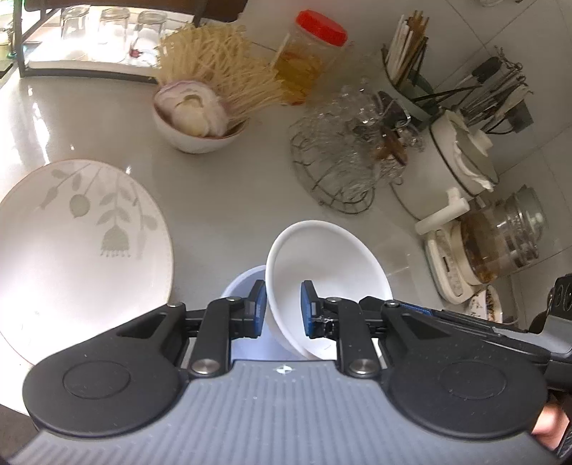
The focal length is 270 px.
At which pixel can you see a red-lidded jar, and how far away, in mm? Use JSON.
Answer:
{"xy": [315, 53], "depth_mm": 376}

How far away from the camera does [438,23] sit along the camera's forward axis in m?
0.360

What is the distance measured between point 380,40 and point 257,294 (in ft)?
1.750

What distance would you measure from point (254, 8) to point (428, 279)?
1.956 ft

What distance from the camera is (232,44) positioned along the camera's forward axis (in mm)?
261

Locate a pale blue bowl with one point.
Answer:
(243,286)

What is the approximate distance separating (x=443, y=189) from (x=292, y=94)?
12.80 inches

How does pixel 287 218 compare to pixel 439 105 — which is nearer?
pixel 287 218

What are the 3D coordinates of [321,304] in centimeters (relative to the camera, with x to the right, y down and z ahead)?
(1.5, 3.5, 11.4)

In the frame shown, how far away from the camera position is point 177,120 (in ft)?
0.790

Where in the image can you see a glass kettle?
(501, 239)

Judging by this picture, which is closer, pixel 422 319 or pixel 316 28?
pixel 422 319

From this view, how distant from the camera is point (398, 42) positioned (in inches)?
13.59

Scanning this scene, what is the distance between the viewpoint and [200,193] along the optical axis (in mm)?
304

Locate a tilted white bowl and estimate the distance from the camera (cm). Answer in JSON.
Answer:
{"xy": [327, 260], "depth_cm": 21.8}

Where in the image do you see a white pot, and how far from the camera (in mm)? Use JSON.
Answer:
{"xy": [451, 158], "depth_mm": 395}

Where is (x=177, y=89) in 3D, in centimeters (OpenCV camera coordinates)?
(-10.8, -13.4, 22.6)

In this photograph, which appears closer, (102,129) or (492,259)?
(102,129)

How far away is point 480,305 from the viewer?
44.3cm

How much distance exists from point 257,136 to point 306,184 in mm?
104

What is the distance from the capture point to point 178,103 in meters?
0.230

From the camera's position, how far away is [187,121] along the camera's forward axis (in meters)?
0.241
